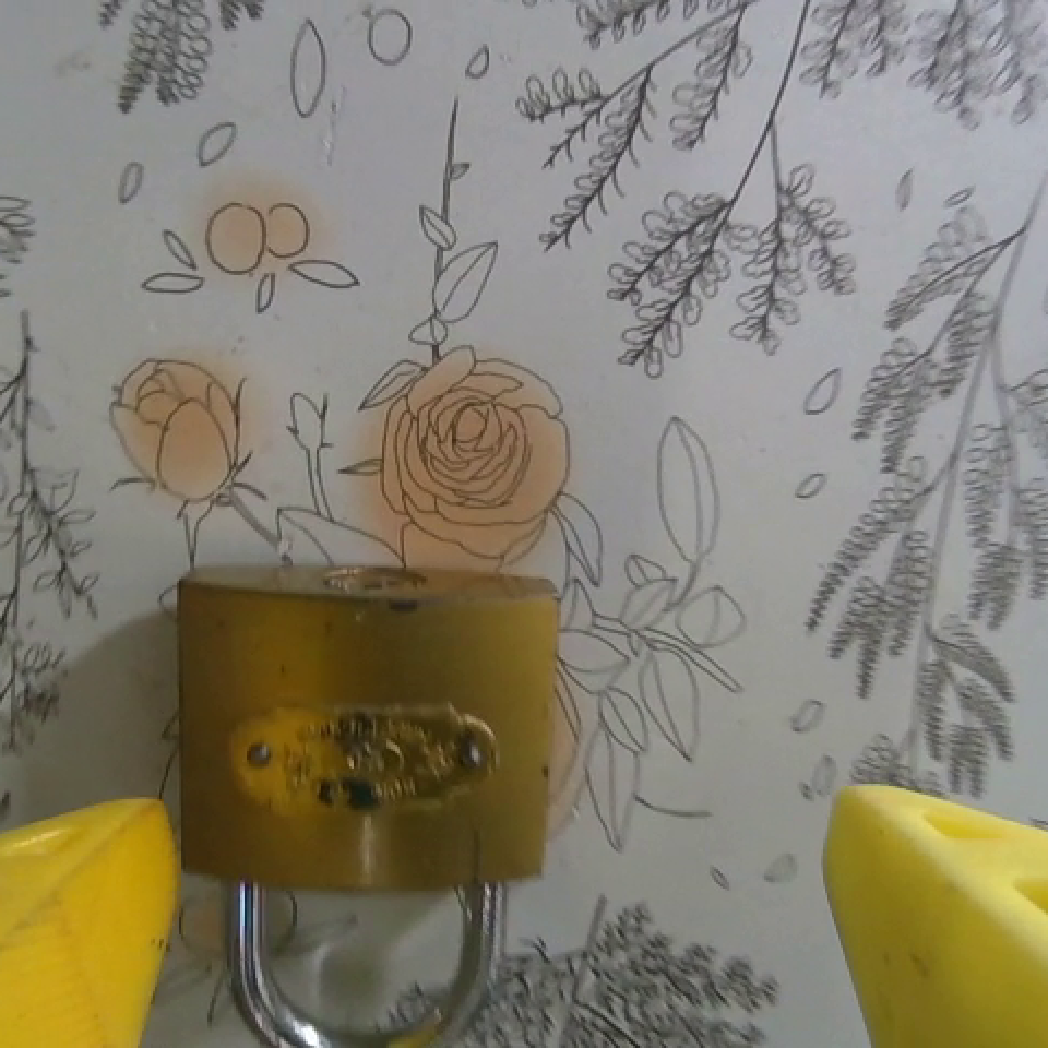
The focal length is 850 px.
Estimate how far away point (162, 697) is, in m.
0.119
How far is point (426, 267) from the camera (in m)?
0.113
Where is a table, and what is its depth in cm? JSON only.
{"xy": [872, 263], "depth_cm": 11.7}
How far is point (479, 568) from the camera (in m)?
0.120
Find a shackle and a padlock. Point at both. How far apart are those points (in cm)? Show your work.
Shackle: pixel (247, 981), depth ≈ 11.8 cm
Padlock: pixel (365, 756), depth ≈ 10.4 cm
Difference in the image plane ≈ 4.0 cm
Depth difference = 11.8 − 10.4 = 1.4 cm
Distance = √(difference in the image plane² + depth difference²) = √(4.0² + 1.4²) = 4.2 cm
